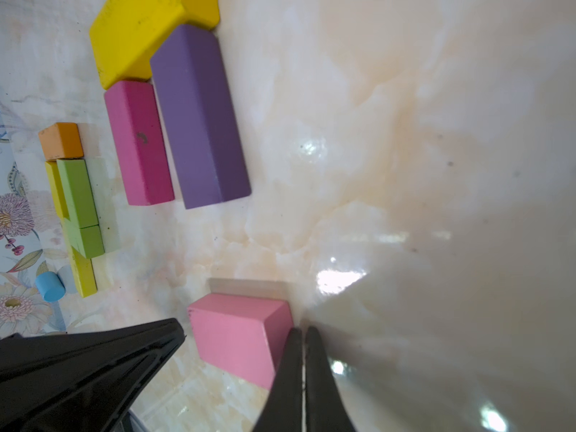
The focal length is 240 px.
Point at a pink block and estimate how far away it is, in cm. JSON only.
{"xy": [239, 337], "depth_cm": 9.7}
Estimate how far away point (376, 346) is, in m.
0.083
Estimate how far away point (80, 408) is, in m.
0.125
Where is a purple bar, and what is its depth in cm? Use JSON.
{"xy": [198, 115], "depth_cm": 9.0}
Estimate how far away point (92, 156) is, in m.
0.216
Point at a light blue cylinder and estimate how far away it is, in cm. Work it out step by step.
Position in the image: (49, 286)
Opposite edges: (43, 272), (57, 300)
Size in pixels = sqrt((57 - 43)^2 + (300 - 272)^2) = 31 px
Physical size: about 5.6 cm
Distance = focal length * physical size / size in pixels = 240 * 5.6 / 31 = 43.4 cm
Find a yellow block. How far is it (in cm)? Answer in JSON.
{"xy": [135, 37], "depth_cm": 10.6}
